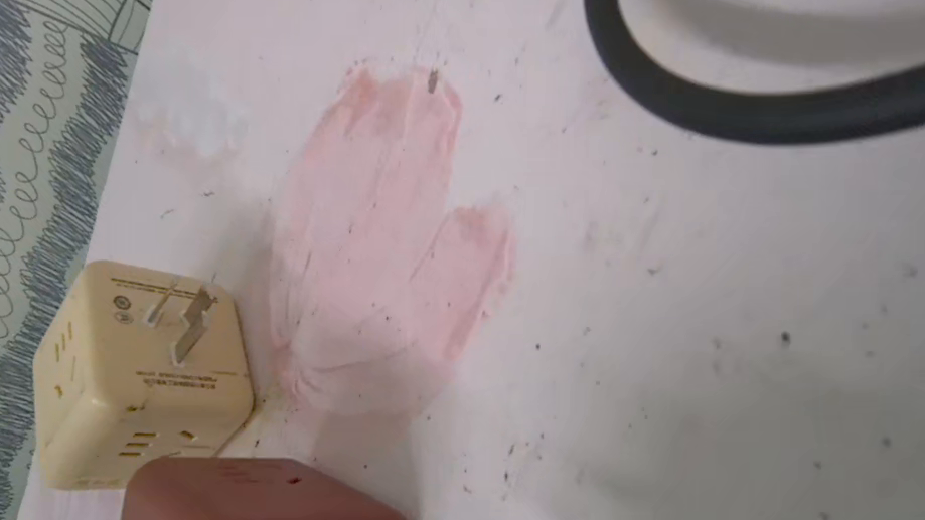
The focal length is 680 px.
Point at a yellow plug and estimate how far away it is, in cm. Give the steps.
Location: (141, 378)
Edge pixels: (34, 379), (247, 364)
Size in the image = sqrt((247 - 34)^2 + (379 - 364)^2) = 214 px
Real size ≈ 7.4 cm
Distance from the camera = focal length * real size / size in the image = 680 * 7.4 / 214 = 23.5 cm
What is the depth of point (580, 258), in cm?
15.3
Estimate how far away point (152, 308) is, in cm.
23.4
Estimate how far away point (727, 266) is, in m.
0.129
